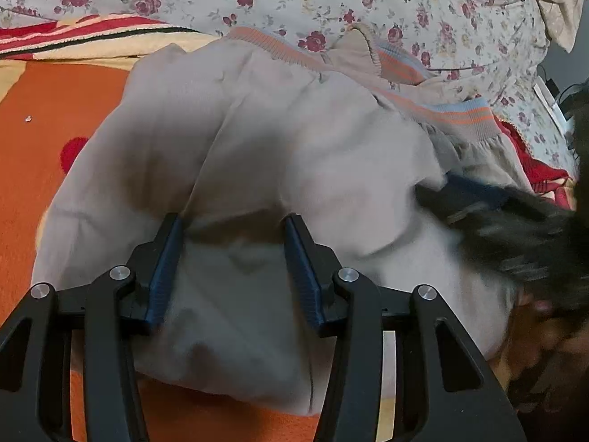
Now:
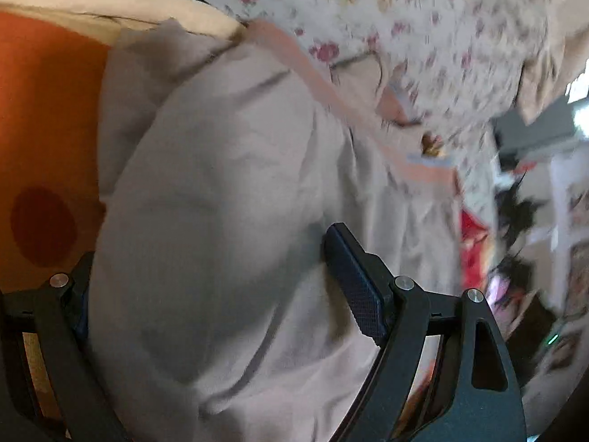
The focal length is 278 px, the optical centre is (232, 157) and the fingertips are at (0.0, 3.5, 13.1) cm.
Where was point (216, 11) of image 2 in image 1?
[208, 36]
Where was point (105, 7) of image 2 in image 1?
[128, 50]
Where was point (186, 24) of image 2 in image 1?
[185, 48]
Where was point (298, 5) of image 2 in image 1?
[269, 11]
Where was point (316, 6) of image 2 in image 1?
[284, 7]
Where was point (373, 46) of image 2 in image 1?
[353, 22]
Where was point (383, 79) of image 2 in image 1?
[371, 43]
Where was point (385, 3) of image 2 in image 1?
out of view
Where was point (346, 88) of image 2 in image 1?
[337, 61]
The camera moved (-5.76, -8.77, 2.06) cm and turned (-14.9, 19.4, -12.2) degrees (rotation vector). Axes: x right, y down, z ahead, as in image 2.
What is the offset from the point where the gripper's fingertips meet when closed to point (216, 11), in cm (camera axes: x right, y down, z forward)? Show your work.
Same point in image 1: (208, 36)
Lens distortion: noticeable, but triangulation still works here
With the camera's turn undone = (208, 36) rotated by (14.9, -19.4, 12.2) degrees = (136, -94)
Shift in y = -94 − 11 = -105 px
Pixels from centre = -94 − 157 = -251 px
Depth = (focal length × move down − pixels from centre × move ahead) ÷ shift = (278 × (-8.77) − (-251) × 2.06) ÷ (-105) = (-2438.06 − (-517.06)) ÷ (-105) = -1921 ÷ (-105) = 18.3 cm
Right of the camera ≈ -1.2 cm
Down from the camera ≈ -10.7 cm
Offset = (right, down, depth) − fingertips = (-1.2, -10.7, 18.3) − (0.0, 3.5, 13.1) = (-1.2, -14.2, 5.2) cm
Between the fingers? no
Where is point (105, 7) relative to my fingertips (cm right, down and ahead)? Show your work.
Same point in image 1: (128, 50)
Lens distortion: noticeable, but triangulation still works here
With the camera's turn undone = (128, 50) rotated by (14.9, -19.4, 12.2) degrees = (13, -127)
Shift in y = -127 − 7 = -134 px
Pixels from centre = -127 − 157 = -284 px
Depth = (focal length × move down − pixels from centre × move ahead) ÷ shift = (278 × (-8.77) − (-284) × 2.06) ÷ (-134) = (-2438.06 − (-585.04)) ÷ (-134) = -1853.02 ÷ (-134) = 13.8 cm
Right of the camera ≈ -7.7 cm
Down from the camera ≈ -9.1 cm
Offset = (right, down, depth) − fingertips = (-7.7, -9.1, 13.8) − (0.0, 3.5, 13.1) = (-7.7, -12.6, 0.7) cm
Between the fingers? no
